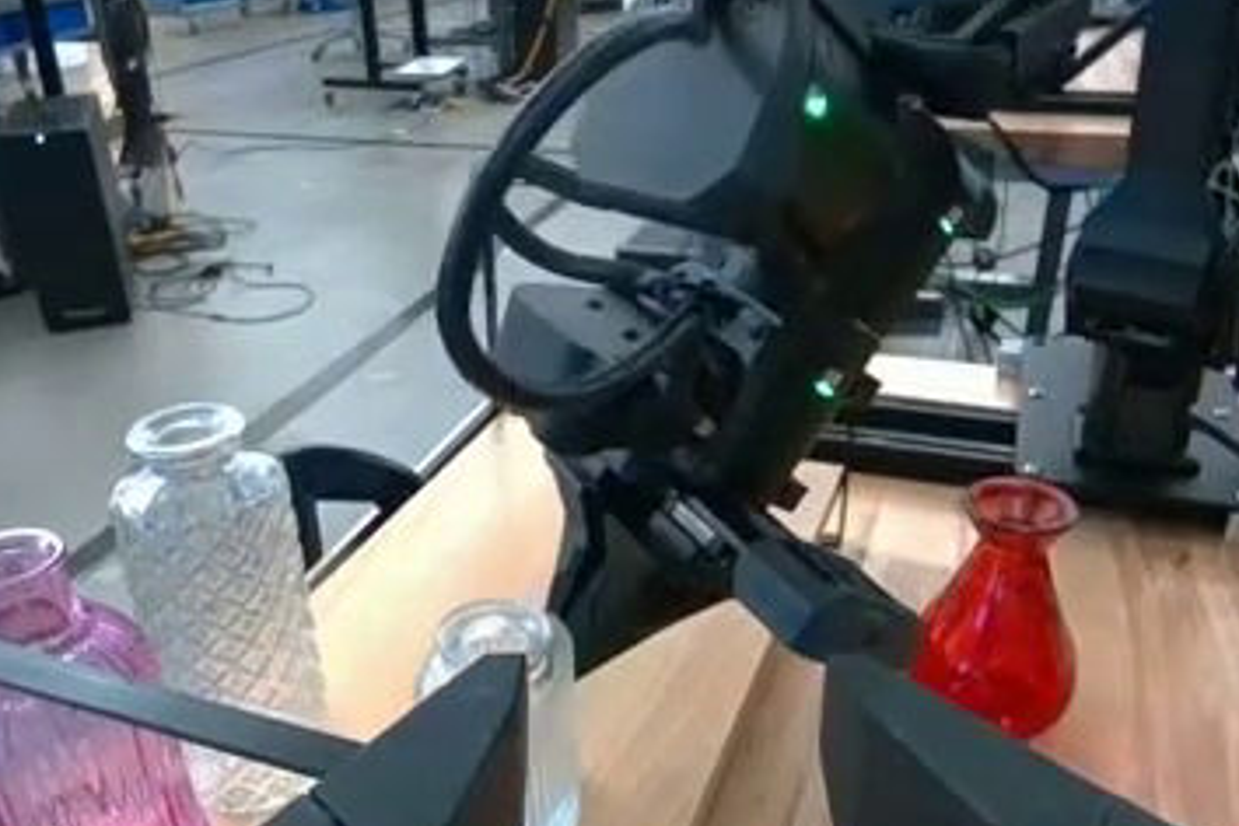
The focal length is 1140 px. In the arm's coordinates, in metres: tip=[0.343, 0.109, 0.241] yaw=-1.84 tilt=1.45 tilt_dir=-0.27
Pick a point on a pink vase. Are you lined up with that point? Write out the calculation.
Pink vase: pixel (61, 761)
Spot straight below the gripper: below the picture
Gap right in the picture ≈ -0.155 m
Gap up in the picture ≈ 0.148 m
Picture right, in the arm's axes = (cos(yaw), sin(yaw)) = (cos(-1.84), sin(-1.84)) = (-0.266, -0.964)
Picture up, in the arm's axes = (-sin(yaw), cos(yaw)) = (0.964, -0.266)
Move = gap right * picture right + gap up * picture up = -0.155 * (-0.266, -0.964) + 0.148 * (0.964, -0.266) = (0.184, 0.110) m
Target = tip + move = (0.343, 0.109) + (0.184, 0.110) = (0.527, 0.219) m
Distance to move = sqrt(0.184^2 + 0.110^2) = 0.214 m
Lined up (within 0.02 m)? 0.214 >= 0.02, so no
